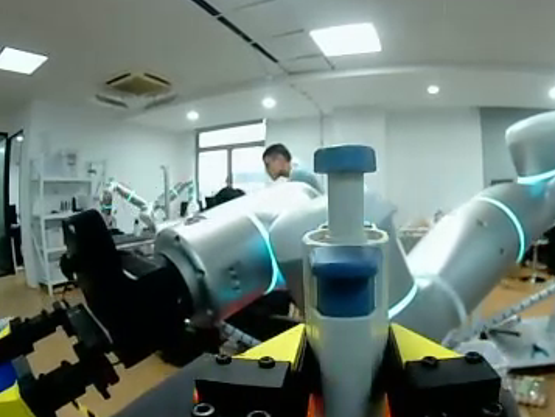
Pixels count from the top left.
Estimate the camera's range to the spot at (370, 106). No need to be exact. 17 feet
Find the distance between the spot at (428, 189) and the camera. No need to be exact. 16 feet
Distance from camera to the spot at (437, 209): does it exceed 12 feet? Reply YES or NO. YES
The spot at (117, 115) farther than the spot at (422, 50) by? No need to be exact. 6 feet
Find the distance between the spot at (344, 105) and the camera. No need to be exact. 16 feet
From the camera, how far is the spot at (173, 157)? No need to be exact. 21 feet
